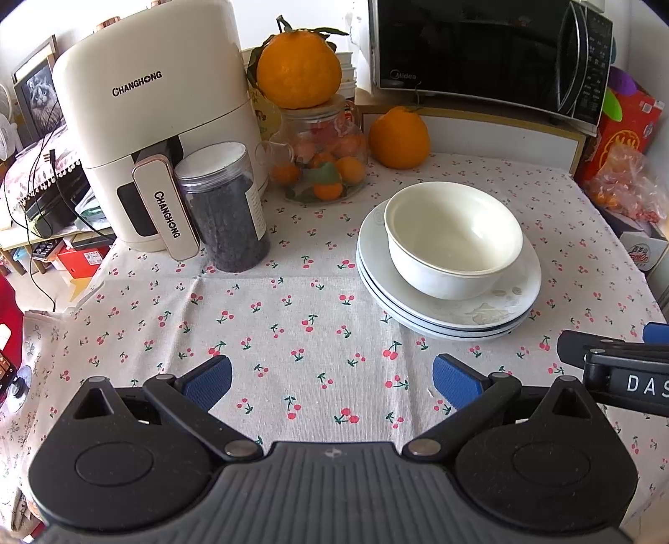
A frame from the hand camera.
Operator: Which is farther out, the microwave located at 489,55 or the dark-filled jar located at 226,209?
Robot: The microwave
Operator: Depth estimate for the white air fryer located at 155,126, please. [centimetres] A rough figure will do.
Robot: 25 cm
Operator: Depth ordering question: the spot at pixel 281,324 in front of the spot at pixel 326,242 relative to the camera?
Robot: Yes
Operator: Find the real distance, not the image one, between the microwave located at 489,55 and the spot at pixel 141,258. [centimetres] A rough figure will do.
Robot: 60 cm
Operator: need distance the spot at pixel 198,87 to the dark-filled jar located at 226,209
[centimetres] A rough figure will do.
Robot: 14 cm
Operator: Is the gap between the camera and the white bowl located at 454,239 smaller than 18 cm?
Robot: No
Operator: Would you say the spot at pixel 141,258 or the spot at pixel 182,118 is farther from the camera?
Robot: The spot at pixel 141,258
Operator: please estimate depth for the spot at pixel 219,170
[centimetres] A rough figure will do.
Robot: 24 cm
